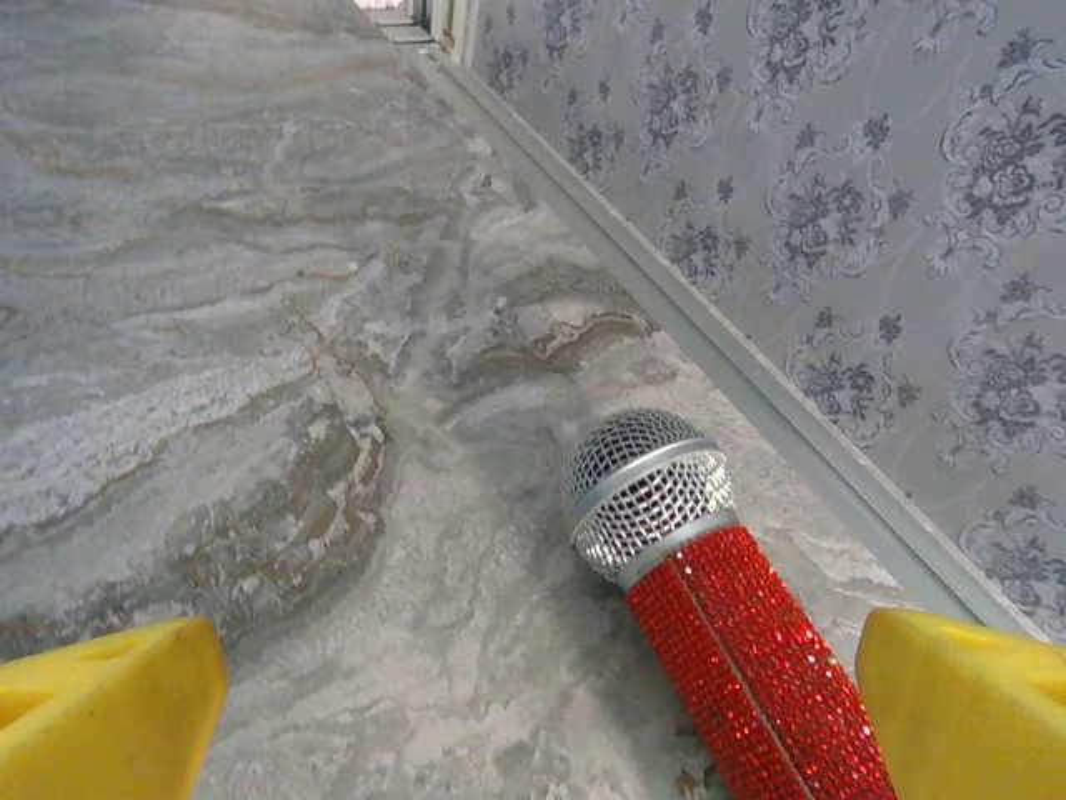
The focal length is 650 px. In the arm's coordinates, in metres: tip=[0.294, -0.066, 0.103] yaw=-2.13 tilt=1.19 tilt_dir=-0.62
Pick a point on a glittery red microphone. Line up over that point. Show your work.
Glittery red microphone: pixel (735, 634)
Where the gripper would land: (482, 790)
Gap right in the image ≈ 0.056 m
Gap up in the image ≈ 0.027 m
Image right, in the arm's axes = (cos(yaw), sin(yaw)) = (cos(-2.13), sin(-2.13)) = (-0.531, -0.848)
Image up, in the arm's axes = (-sin(yaw), cos(yaw)) = (0.848, -0.531)
Move = gap right × image right + gap up × image up = 0.056 × (-0.531, -0.848) + 0.027 × (0.848, -0.531) = (-0.007, -0.062) m
Target = tip + move = (0.294, -0.066) + (-0.007, -0.062) = (0.287, -0.128) m
Distance to move = √((-0.007)² + (-0.062)²) = 0.062 m
Lined up already (within 0.02 m)? 0.062 ≥ 0.02, so no
